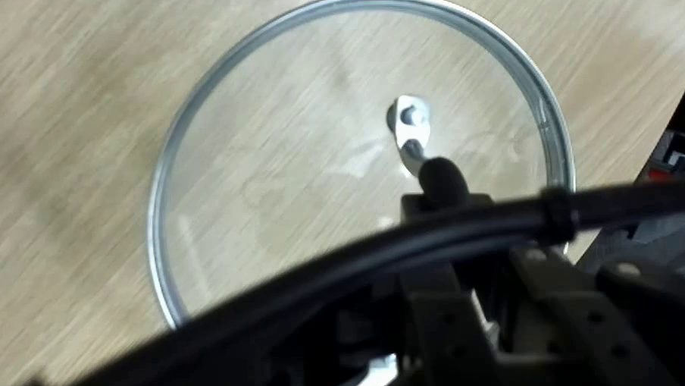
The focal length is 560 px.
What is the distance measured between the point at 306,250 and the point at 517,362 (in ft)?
0.689

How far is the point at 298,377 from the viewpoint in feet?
0.349

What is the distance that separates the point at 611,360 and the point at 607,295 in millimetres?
33

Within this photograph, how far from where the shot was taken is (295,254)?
301 millimetres

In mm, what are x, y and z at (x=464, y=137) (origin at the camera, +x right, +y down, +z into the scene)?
(69, -31, 312)

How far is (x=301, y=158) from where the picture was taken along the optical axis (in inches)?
11.31

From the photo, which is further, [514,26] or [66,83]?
[514,26]

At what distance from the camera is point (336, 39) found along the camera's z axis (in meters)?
0.276

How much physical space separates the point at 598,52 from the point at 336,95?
20.8cm

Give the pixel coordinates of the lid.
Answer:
(279, 140)

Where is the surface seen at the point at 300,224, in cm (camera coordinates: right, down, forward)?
(-2.2, 1.6, 29.7)

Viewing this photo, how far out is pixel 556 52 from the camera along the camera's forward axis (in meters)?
0.364

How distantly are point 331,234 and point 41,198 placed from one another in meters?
0.145

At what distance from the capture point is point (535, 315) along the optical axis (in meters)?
0.107

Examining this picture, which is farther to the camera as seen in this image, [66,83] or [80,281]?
[80,281]

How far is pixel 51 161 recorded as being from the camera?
0.266m

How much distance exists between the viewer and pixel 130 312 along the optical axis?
30.9 cm

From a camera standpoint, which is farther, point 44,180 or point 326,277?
point 44,180
